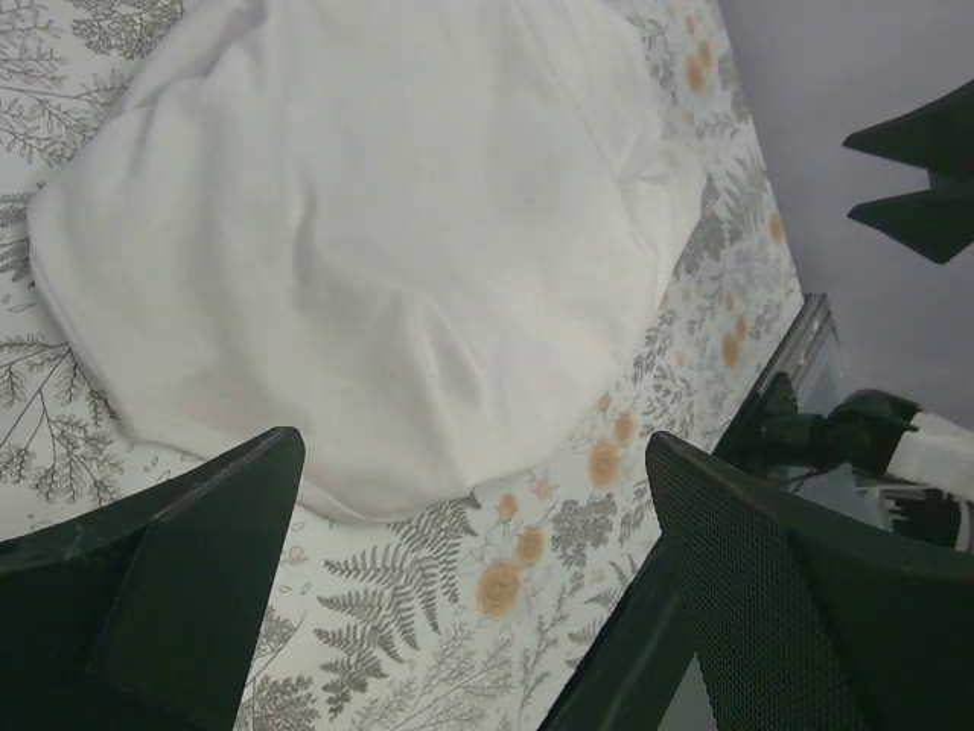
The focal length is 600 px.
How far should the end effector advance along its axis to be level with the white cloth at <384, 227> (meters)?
0.223 meters

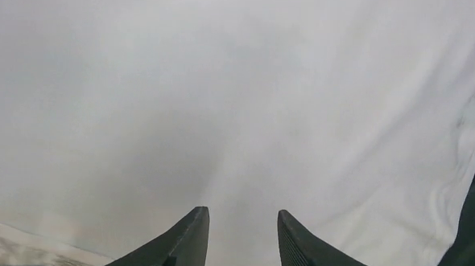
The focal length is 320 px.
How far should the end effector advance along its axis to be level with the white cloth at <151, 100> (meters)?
0.078 meters

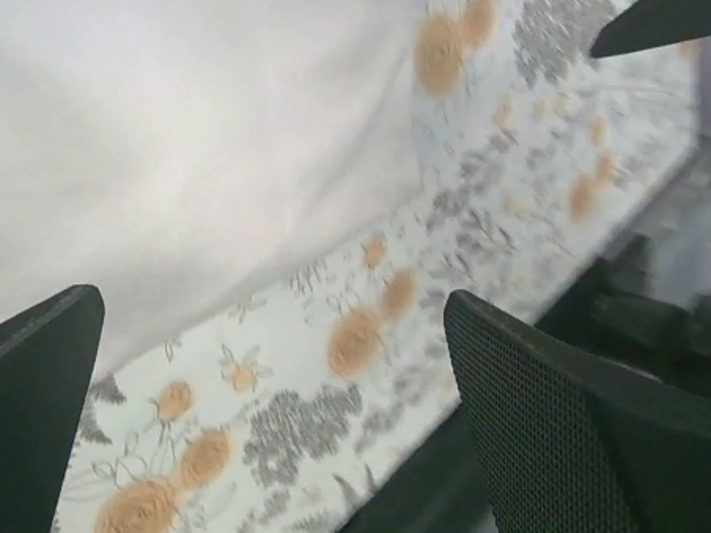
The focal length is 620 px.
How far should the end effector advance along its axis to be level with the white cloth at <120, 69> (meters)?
0.118 meters

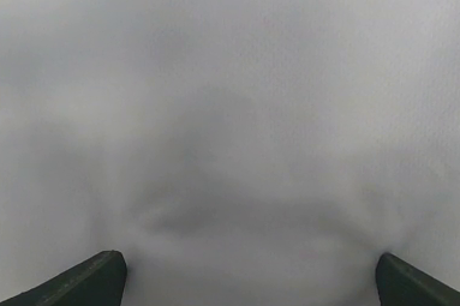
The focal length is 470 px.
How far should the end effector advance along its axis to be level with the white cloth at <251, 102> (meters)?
0.037 meters

